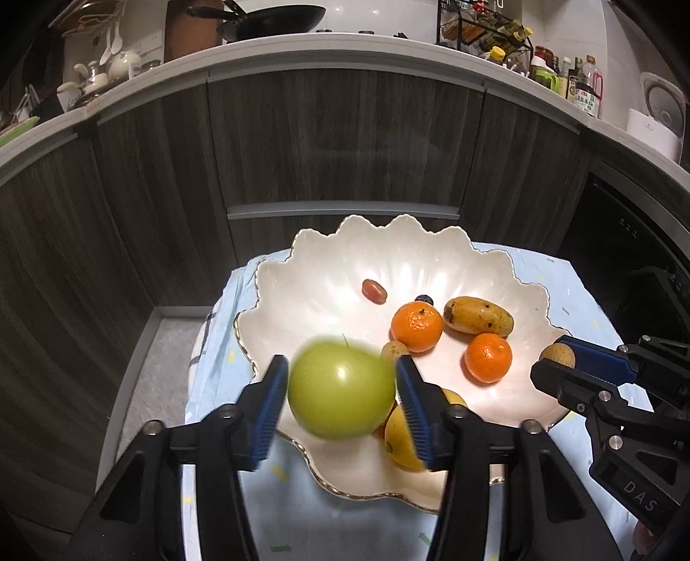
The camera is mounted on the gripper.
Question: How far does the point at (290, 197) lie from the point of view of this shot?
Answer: 57.3 centimeters.

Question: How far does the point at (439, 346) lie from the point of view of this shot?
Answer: 24.1 centimeters.

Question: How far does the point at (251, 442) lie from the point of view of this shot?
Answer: 6.7 centimeters.

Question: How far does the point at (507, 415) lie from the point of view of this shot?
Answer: 17.6 centimeters.

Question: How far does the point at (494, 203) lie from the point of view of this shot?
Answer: 59.1 centimeters.

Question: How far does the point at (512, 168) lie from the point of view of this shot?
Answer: 51.5 centimeters.

